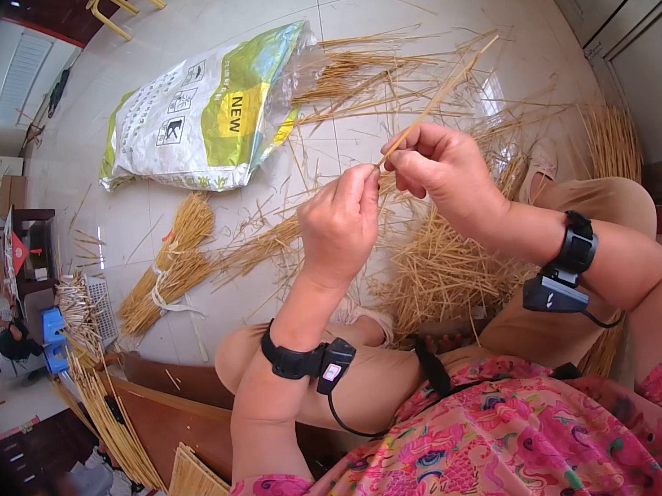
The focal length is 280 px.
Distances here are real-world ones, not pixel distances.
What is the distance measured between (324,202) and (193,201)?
2.215ft

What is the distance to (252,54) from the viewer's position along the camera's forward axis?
0.619m

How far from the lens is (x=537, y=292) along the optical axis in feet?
0.636

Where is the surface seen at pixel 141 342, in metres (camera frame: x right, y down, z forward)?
(-0.886, 0.438, 1.001)

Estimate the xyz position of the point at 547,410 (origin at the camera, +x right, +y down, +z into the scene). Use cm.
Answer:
(18.4, 14.8, 15.4)

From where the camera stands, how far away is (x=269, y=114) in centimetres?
68.1

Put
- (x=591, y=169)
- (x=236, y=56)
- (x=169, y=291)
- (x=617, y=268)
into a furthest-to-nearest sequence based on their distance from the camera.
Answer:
(x=169, y=291) > (x=236, y=56) > (x=591, y=169) > (x=617, y=268)

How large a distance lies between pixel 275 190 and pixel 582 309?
2.438 ft

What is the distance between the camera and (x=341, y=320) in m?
0.680

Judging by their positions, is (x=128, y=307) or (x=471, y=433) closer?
(x=471, y=433)

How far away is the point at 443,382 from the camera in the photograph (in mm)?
338

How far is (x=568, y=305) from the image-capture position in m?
0.180

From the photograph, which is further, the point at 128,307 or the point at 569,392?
the point at 128,307

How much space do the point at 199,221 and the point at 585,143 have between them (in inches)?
45.44

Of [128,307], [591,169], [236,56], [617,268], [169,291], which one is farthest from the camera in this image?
[128,307]

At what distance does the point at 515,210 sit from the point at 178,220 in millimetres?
884

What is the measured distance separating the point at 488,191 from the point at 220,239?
2.583 feet

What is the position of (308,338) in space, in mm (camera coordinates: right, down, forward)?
(-25, 96, 281)

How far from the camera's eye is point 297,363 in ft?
0.911

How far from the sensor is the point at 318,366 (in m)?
0.295

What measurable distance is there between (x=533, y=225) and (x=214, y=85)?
896mm

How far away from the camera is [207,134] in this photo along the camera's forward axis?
2.290ft

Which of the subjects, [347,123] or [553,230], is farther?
[347,123]
